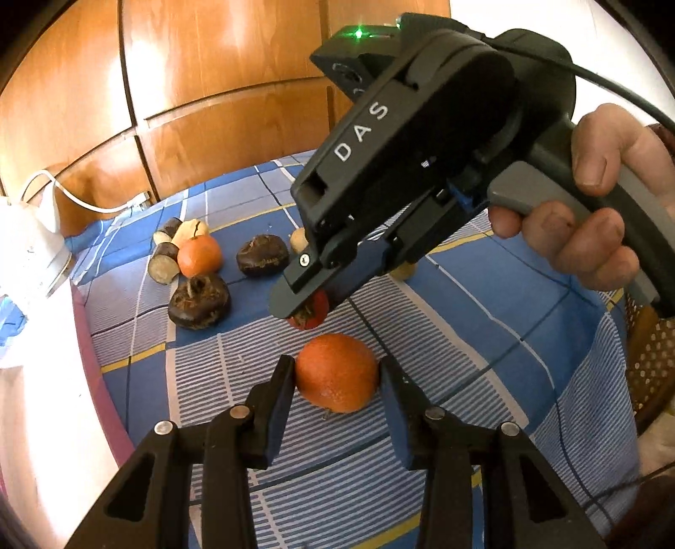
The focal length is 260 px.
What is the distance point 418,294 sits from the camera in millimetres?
180

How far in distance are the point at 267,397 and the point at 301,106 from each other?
0.541 m

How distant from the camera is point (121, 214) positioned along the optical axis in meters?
0.369

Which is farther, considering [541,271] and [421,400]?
[541,271]

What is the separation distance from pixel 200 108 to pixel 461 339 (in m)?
0.530

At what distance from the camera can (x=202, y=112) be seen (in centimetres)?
34.6

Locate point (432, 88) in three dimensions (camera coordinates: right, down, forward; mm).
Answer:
(24, -50, 45)

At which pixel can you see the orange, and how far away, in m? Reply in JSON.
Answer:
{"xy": [338, 372], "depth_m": 0.103}

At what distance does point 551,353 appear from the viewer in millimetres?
130

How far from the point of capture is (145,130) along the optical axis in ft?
1.013

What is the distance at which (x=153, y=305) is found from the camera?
188 millimetres

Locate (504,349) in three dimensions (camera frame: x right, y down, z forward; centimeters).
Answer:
(10.9, 3.5, 13.9)

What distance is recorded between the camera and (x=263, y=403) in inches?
3.23

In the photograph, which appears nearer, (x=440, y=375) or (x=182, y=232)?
(x=440, y=375)

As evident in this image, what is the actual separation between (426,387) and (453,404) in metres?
0.018

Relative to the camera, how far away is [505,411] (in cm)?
11.0

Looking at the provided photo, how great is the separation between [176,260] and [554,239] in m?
0.260

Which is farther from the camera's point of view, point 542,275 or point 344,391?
point 542,275
